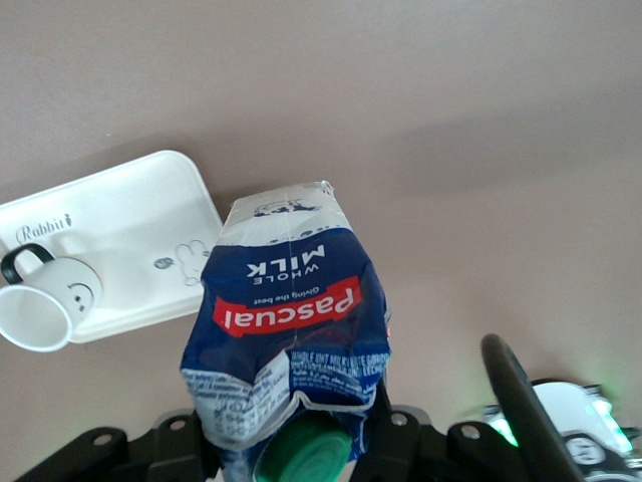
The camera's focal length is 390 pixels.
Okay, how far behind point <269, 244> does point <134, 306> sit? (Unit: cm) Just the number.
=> 37.3
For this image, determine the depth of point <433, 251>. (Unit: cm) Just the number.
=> 51.9
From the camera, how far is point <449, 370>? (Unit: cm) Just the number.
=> 60.8
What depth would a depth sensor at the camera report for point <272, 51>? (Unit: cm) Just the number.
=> 41.7
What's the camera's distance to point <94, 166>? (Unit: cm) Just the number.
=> 47.1
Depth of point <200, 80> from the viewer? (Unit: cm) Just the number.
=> 43.0
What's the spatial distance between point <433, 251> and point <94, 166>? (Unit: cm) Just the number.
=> 44.3
